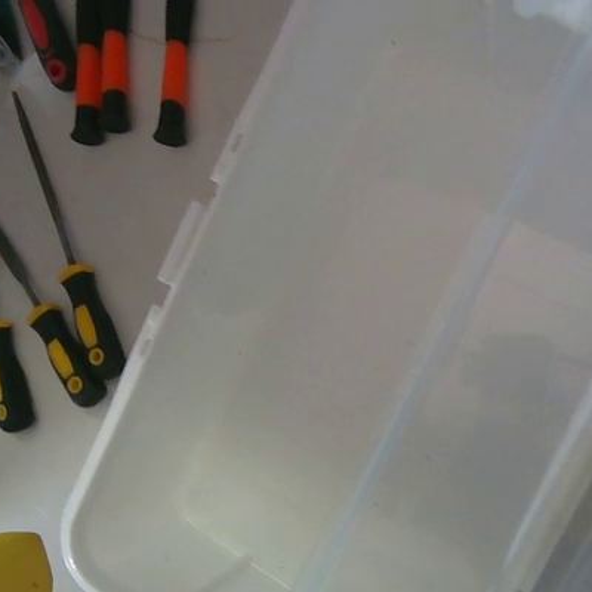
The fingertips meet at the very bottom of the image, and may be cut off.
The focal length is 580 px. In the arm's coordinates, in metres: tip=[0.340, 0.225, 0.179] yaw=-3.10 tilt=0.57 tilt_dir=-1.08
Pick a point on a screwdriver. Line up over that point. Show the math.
Screwdriver: pixel (92, 321)
Going straight down, the gripper lands at: (434, 448)
Offset right in the image ≈ -0.168 m
Offset up in the image ≈ 0.057 m
Image right, in the arm's axes = (cos(yaw), sin(yaw)) = (cos(-3.10), sin(-3.10)) = (-0.999, -0.042)
Image up, in the arm's axes = (-sin(yaw), cos(yaw)) = (0.042, -0.999)
Move = offset right × image right + offset up × image up = -0.168 × (-0.999, -0.042) + 0.057 × (0.042, -0.999) = (0.170, -0.050) m
Goal = tip + move = (0.340, 0.225) + (0.170, -0.050) = (0.510, 0.175) m
Distance to move = √(0.170² + (-0.050)²) = 0.177 m
Already lined up (within 0.02 m)? 0.177 ≥ 0.02, so no
